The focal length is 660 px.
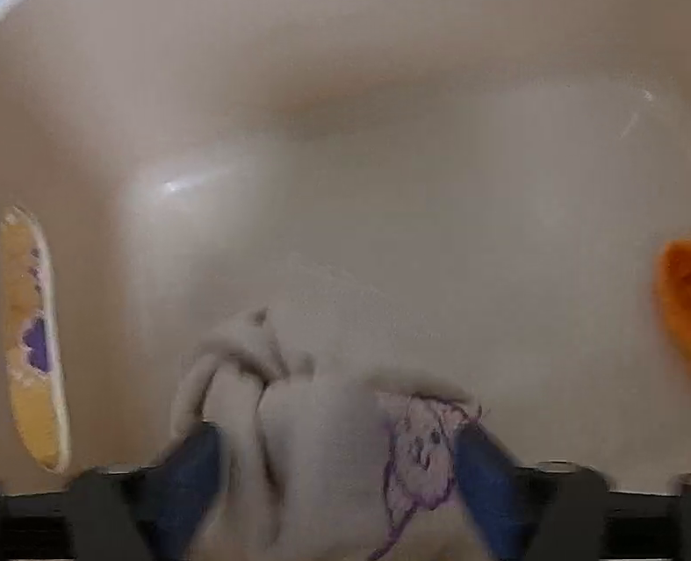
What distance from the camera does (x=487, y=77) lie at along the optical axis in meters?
0.294

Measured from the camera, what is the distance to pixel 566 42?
0.297 m

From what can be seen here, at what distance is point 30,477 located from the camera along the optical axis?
153 millimetres

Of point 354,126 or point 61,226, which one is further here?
point 354,126

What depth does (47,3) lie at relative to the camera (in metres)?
0.185

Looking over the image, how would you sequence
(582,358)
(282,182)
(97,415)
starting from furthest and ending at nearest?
(282,182) > (582,358) > (97,415)

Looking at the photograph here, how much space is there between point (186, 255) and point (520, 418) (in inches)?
5.76

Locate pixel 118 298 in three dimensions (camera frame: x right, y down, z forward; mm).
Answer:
(-89, 7, 250)

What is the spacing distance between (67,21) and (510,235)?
18.9 centimetres

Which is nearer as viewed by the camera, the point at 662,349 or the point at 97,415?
the point at 97,415

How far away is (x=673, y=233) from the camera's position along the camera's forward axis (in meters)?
0.269

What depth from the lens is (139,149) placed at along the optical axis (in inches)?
10.24

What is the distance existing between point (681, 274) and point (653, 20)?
12.6 centimetres

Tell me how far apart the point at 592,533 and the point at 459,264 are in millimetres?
188

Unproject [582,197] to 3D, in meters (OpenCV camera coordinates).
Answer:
(0.103, -0.036, 0.274)

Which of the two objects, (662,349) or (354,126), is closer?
(662,349)

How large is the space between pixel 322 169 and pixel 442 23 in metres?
0.084

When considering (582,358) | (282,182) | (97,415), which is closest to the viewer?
(97,415)

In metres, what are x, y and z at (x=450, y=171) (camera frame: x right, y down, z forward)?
(0.045, -0.046, 0.277)

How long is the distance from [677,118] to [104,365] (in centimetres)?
28.2

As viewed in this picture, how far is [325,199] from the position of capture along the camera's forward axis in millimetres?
272

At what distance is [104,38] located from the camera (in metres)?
0.210

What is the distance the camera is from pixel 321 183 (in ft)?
0.901
